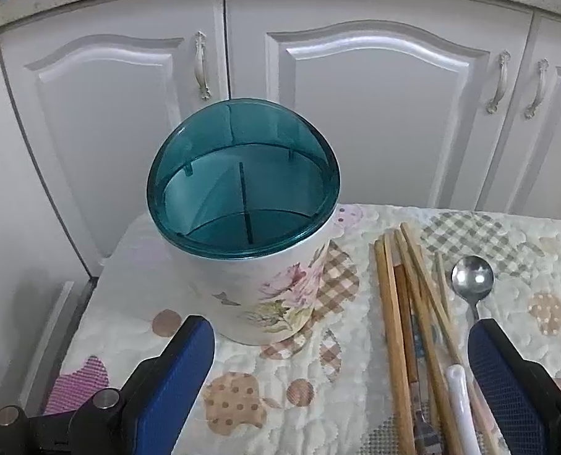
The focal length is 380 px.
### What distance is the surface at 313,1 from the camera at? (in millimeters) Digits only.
446

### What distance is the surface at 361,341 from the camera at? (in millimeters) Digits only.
277

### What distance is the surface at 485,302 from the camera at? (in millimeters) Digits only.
291

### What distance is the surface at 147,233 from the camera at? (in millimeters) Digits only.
384

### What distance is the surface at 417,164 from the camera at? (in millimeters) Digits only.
608

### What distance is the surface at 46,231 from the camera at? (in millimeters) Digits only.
739

